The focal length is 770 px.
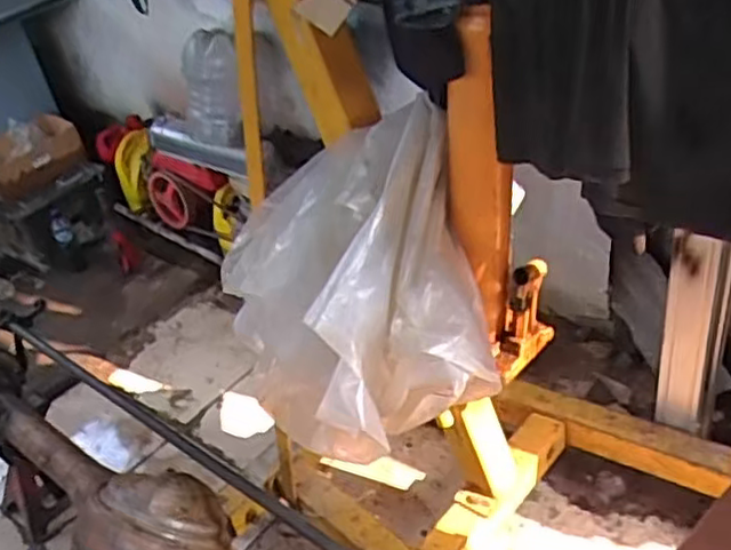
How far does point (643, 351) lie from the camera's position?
191.2 centimetres

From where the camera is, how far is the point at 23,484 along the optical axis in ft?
5.695

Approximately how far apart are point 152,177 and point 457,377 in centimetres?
151.2

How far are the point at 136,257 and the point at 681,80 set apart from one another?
1989mm

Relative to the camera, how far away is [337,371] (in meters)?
1.039

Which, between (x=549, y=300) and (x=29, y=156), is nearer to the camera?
(x=549, y=300)

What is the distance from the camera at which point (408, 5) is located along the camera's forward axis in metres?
0.770

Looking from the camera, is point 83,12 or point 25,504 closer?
point 25,504

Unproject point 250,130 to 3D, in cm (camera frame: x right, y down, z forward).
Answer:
(-16.9, -21.1, 113.8)

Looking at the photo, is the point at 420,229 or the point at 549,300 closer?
the point at 420,229

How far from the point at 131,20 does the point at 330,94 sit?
1277mm

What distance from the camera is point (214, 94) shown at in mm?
1909

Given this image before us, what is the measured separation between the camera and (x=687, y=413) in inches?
59.47

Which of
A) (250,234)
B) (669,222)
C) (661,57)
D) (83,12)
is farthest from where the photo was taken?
(83,12)

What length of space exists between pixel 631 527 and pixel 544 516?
172 mm

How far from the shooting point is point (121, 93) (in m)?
2.544

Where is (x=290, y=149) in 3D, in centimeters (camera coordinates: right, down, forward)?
(-20.5, -34.4, 212.1)

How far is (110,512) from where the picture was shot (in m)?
1.213

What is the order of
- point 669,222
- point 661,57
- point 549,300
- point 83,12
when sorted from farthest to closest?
1. point 83,12
2. point 549,300
3. point 669,222
4. point 661,57

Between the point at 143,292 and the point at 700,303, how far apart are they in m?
1.599

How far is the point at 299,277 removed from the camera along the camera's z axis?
40.00 inches

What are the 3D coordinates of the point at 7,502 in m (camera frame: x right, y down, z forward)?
(-0.821, 0.521, 1.763)

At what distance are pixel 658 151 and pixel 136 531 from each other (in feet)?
3.080
